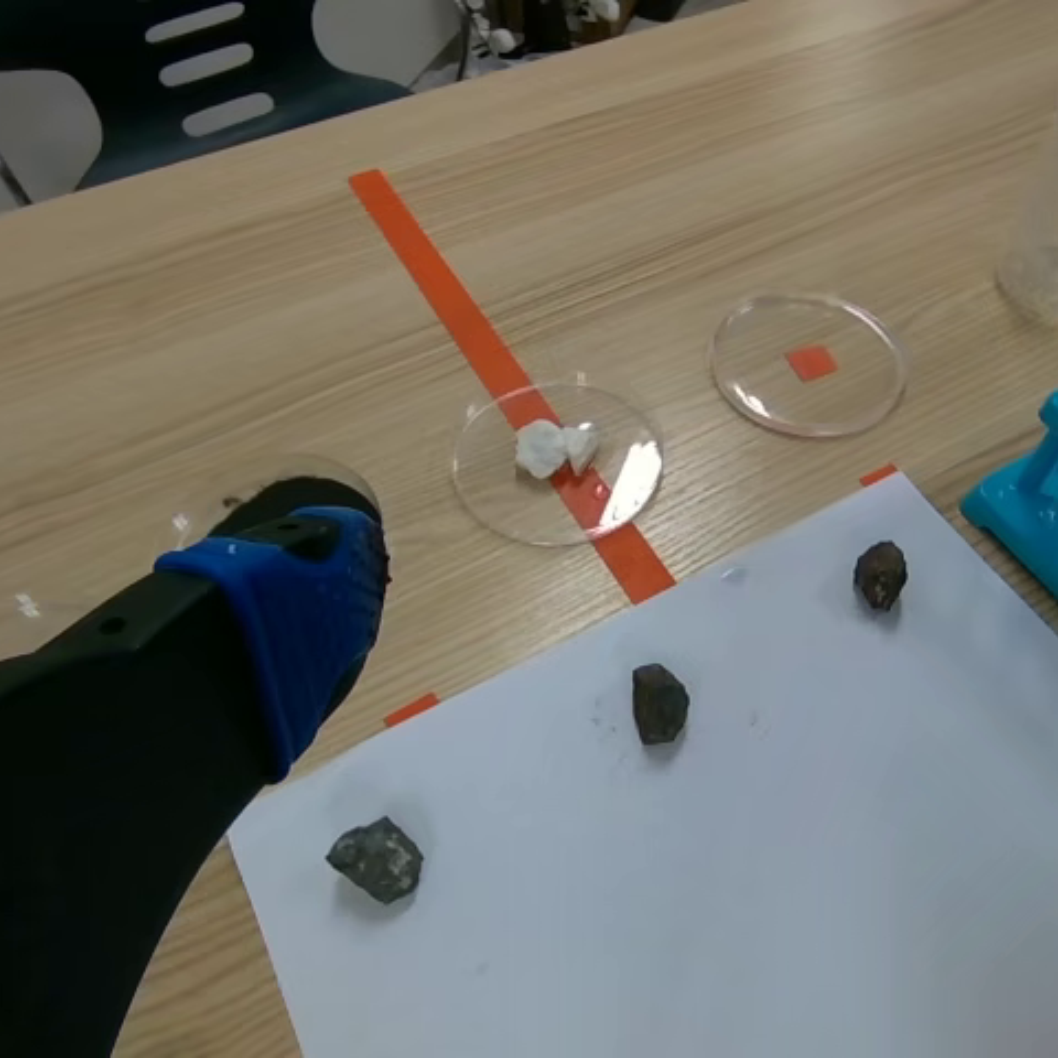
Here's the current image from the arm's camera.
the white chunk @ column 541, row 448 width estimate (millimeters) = 23
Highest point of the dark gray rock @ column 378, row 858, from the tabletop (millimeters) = 21
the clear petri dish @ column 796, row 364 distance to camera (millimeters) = 406
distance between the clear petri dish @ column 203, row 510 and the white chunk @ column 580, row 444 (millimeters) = 157
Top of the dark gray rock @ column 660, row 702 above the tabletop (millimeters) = 15
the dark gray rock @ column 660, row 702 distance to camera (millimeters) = 296
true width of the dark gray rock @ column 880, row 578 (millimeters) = 21
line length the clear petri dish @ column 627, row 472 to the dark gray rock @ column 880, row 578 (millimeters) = 114
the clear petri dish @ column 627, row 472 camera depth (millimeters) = 369
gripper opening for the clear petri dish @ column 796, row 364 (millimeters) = 93
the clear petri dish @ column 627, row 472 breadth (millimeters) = 89
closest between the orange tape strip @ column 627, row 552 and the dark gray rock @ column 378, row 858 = dark gray rock
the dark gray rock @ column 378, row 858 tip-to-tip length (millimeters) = 27
